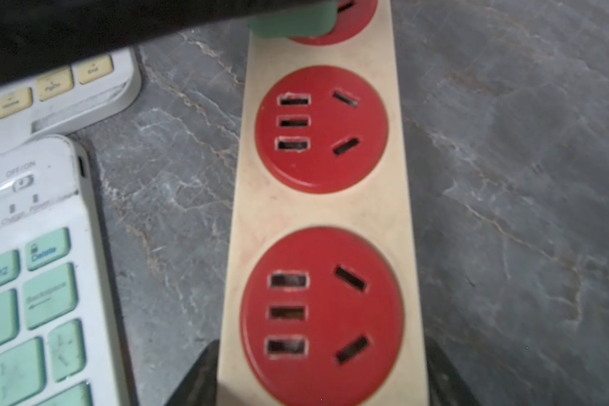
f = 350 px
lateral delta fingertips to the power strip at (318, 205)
Left by 0.001 metres.

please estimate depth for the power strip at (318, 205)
0.088 metres.

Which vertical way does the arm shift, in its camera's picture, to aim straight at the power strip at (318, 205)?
Up.

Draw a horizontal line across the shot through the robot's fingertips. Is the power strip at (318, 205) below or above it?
Above.

